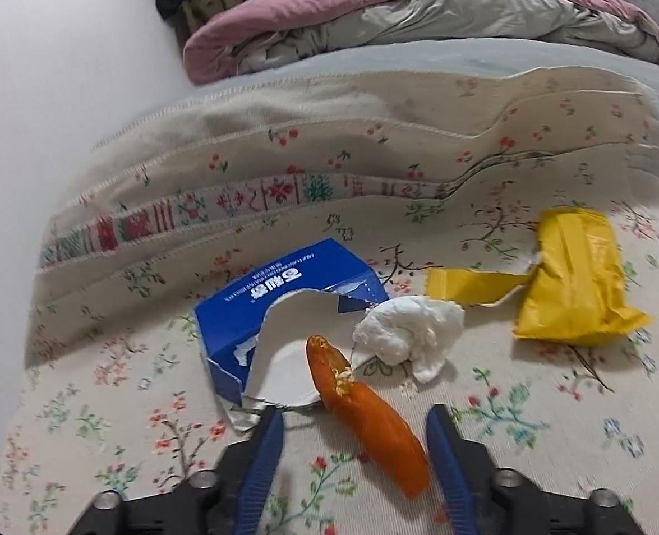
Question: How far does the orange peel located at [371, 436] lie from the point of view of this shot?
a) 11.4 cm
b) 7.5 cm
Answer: a

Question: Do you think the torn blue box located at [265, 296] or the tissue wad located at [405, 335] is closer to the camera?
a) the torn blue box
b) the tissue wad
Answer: b

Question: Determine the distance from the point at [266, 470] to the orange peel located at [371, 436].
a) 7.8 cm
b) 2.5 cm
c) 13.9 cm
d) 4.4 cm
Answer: d

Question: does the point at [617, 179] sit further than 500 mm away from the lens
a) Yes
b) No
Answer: b

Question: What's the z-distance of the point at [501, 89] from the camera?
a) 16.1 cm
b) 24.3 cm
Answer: a

